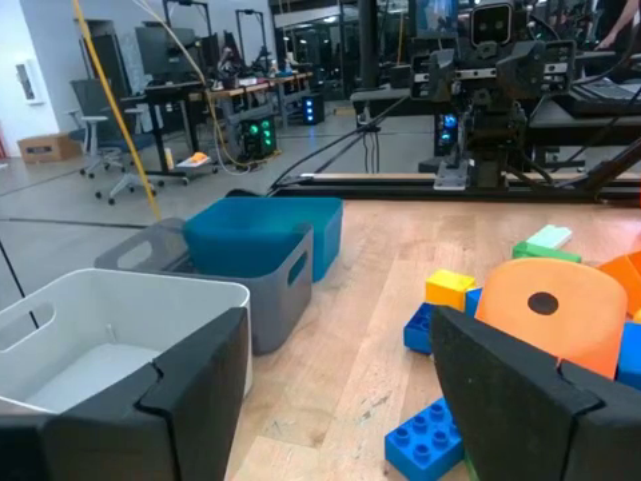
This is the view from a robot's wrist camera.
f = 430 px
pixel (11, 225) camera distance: 353.6cm
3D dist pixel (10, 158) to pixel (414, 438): 743.2cm
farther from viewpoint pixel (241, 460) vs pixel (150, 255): pixel (150, 255)
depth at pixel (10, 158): 598.5cm
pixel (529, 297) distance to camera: 28.1cm
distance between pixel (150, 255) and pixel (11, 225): 392.0cm
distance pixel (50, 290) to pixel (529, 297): 37.9cm
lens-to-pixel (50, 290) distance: 36.4cm
